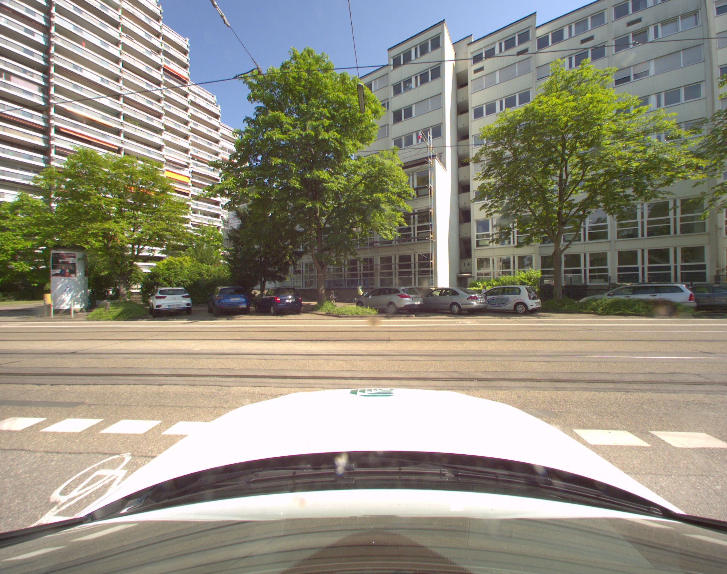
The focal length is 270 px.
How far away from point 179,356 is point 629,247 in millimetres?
30902

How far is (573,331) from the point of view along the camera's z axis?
8078mm

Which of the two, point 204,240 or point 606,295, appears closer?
point 606,295

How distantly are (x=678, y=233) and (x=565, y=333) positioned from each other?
925 inches

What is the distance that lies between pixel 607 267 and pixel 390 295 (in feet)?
70.4

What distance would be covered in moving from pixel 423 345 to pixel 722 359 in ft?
17.5

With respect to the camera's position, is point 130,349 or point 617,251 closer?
point 130,349

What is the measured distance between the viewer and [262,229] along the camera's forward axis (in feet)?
53.4

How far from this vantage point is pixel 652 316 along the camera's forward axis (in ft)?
38.4

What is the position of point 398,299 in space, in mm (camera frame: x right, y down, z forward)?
(1517, 699, 14026)

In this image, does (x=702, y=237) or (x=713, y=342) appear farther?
(x=702, y=237)

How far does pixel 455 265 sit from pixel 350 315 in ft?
57.2

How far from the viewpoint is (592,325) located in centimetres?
935

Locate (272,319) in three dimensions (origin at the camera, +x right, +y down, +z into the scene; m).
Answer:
(-4.65, 1.64, 13.23)

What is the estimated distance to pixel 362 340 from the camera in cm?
718

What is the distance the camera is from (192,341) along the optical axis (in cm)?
756

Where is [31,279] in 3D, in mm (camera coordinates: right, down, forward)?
(-36870, -611, 29792)

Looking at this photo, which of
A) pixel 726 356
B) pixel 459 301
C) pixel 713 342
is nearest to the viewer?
pixel 726 356

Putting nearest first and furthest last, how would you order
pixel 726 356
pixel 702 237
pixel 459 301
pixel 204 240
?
1. pixel 726 356
2. pixel 459 301
3. pixel 702 237
4. pixel 204 240

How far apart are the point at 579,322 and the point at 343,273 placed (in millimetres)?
19884

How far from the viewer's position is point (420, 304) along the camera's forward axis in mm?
14231

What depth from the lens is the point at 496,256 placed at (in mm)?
26195

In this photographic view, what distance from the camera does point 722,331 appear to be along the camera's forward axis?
761 centimetres
